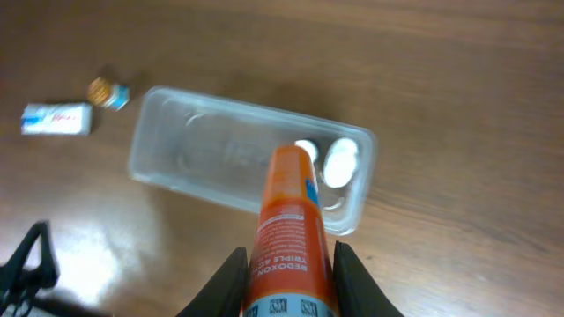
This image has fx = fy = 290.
| pixel (425, 214) distance from viewpoint (millimetres) | 417 |
| pixel (81, 130) distance from viewpoint (millimetres) | 514 |
| pixel (427, 224) distance from viewpoint (millimetres) | 416 |
| pixel (425, 99) distance from viewpoint (millimetres) | 426 |
| pixel (509, 192) distance from viewpoint (millimetres) | 398 |
| pixel (74, 157) distance from viewpoint (millimetres) | 539 |
| pixel (271, 126) distance from viewpoint (millimetres) | 468 |
